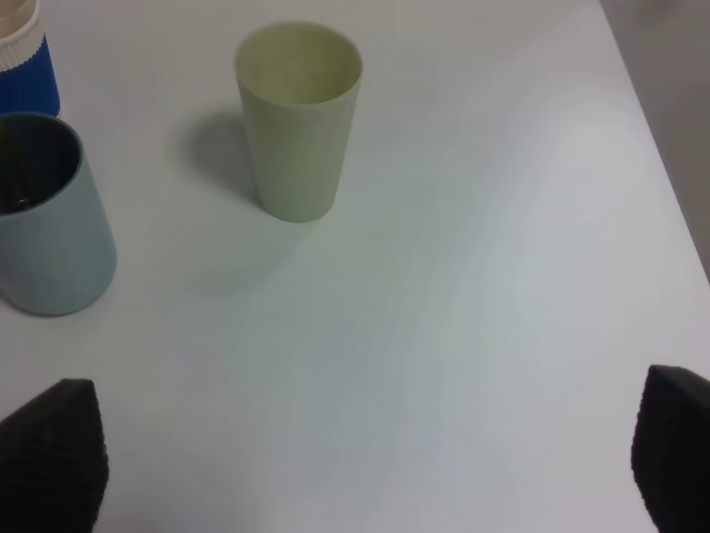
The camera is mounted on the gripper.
- closest to fingertips? the pale green cup seen at (300, 71) / the blue-and-white cup seen at (28, 86)
= pale green cup
- How far do I shift left or right to line up with the teal cup seen at (58, 249), in centimeters? Roughly is fine.
= left 15
- camera to the teal cup seen at (58, 249) distance pls
Answer in centimeters. Roughly is fine. Leave out the unit.
= 34
